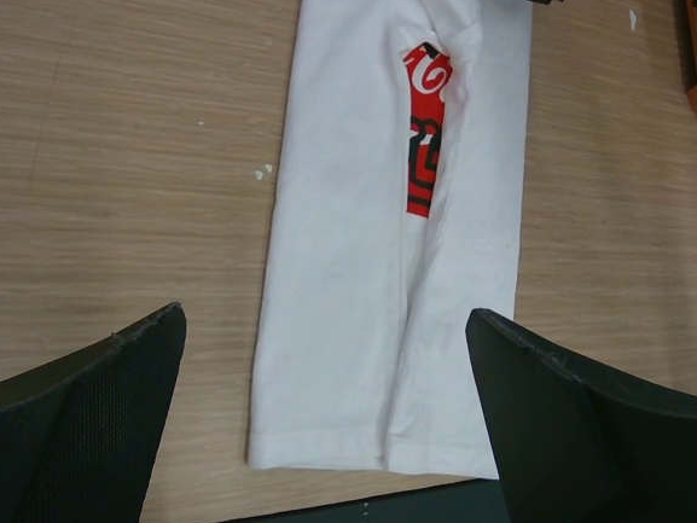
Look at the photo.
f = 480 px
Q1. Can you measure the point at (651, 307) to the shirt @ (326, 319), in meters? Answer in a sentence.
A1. It comes to 0.388 metres.

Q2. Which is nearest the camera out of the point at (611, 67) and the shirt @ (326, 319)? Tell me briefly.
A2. Closer: the shirt @ (326, 319)

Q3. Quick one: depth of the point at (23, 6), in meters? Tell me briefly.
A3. About 0.330 metres from the camera.

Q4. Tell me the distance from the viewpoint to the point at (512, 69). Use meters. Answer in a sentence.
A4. I'd say 0.496 metres.

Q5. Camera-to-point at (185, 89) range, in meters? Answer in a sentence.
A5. The point at (185, 89) sits about 0.366 metres away.

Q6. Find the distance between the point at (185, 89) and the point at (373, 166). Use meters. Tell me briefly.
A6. Best guess: 0.165 metres.

